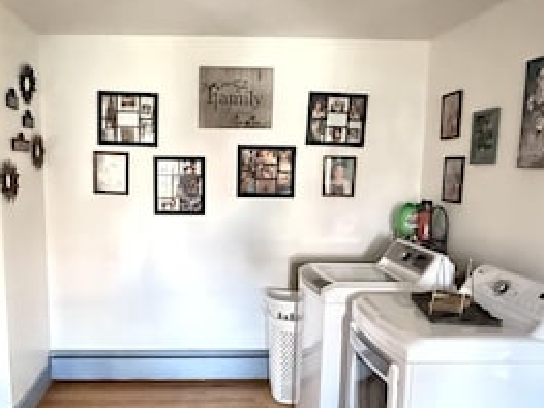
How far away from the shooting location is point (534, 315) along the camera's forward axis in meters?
1.87

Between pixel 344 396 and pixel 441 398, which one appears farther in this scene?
pixel 344 396

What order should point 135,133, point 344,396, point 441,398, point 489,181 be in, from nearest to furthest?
point 441,398, point 344,396, point 489,181, point 135,133

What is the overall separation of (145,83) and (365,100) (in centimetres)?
139

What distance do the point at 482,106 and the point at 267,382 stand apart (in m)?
2.10

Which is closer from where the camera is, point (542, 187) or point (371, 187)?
point (542, 187)

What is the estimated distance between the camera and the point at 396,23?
305cm

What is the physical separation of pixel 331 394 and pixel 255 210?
52.9 inches

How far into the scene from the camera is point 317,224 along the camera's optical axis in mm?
3435

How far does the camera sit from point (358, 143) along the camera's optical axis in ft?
11.3

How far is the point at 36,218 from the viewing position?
9.83ft

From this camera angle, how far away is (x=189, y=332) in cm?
335

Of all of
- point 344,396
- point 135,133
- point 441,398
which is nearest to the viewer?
point 441,398

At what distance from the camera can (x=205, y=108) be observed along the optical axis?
10.7 feet

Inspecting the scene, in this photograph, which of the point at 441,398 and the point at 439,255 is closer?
the point at 441,398

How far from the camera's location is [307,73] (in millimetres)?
3362

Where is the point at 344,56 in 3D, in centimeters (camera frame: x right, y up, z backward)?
(42, 89, -339)

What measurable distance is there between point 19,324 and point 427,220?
2.41 metres

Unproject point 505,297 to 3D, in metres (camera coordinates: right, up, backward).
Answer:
(0.88, -0.37, -2.07)

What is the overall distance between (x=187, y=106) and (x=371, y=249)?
1.52 m

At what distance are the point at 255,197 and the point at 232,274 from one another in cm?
52

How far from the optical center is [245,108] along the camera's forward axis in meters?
3.31

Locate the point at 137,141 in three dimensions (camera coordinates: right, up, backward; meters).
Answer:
(-0.87, 0.37, -3.22)
